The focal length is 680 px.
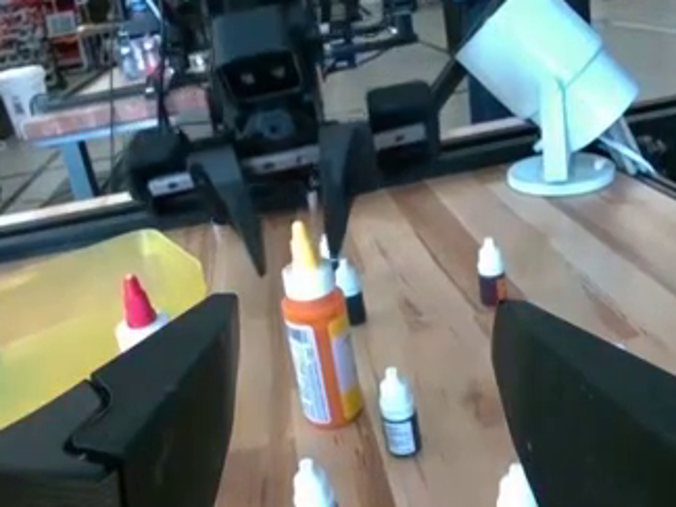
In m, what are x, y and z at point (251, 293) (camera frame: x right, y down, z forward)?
(-0.074, 0.033, 0.575)

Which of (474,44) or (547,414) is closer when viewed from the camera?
(547,414)

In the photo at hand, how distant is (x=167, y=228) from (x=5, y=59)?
161.66 inches

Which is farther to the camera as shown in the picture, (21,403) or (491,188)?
(491,188)

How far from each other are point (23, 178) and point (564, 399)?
13.913 ft

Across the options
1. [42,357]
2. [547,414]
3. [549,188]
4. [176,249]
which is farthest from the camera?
[549,188]

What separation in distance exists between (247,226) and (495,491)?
185 millimetres

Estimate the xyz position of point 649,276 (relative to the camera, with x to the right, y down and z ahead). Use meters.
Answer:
(0.227, 0.016, 0.498)

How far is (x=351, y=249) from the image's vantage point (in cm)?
62.7

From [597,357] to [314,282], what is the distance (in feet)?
0.93

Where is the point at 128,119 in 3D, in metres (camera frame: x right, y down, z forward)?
(-0.610, -0.388, 1.922)

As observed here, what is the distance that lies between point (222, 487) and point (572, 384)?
316mm

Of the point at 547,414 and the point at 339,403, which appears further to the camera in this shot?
the point at 339,403

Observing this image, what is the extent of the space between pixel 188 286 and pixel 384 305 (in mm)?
149

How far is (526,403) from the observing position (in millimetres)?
96

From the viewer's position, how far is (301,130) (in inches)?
15.85

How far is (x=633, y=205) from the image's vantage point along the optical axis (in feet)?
2.02

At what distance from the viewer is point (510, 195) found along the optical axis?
0.68m

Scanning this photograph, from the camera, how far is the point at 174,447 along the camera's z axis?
7.0 cm

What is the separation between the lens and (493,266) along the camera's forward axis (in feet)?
1.59

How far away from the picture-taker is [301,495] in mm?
303

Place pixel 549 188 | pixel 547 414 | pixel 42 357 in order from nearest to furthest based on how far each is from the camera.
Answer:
1. pixel 547 414
2. pixel 42 357
3. pixel 549 188

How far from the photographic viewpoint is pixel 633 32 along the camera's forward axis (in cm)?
368.3
